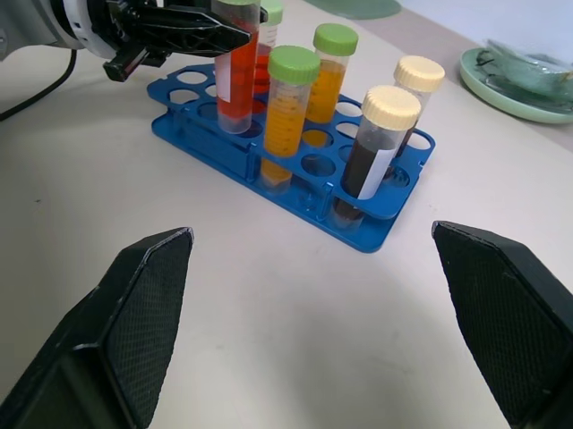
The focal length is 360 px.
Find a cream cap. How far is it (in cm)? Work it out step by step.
Location: (390, 107)
Opposite edges: (364, 99), (417, 117)
Apparent span = √((417 − 364)² + (117 − 99)²) = 56 px
Actual span ≈ 3.3 cm
Depth = focal length × actual span ÷ apparent span = 360 × 3.3 ÷ 56 = 21.2 cm
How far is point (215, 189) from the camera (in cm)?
30.5
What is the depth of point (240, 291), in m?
0.242
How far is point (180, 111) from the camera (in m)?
0.300
